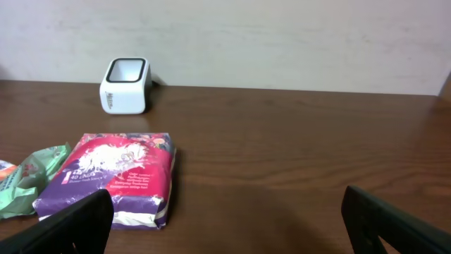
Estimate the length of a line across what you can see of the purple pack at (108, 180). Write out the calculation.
Actual span ~ 12.8 cm
Edges: (51, 180), (171, 180)
Span in pixels = 171 - 51 = 120 px
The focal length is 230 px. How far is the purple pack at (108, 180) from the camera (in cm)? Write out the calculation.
Depth = focal length * actual span / span in pixels = 230 * 12.8 / 120 = 24.5 cm
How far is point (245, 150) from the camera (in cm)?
38.5
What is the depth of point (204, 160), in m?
0.361
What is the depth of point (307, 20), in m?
0.514
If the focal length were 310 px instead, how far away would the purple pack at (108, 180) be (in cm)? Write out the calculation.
Depth = focal length * actual span / span in pixels = 310 * 12.8 / 120 = 33.1 cm
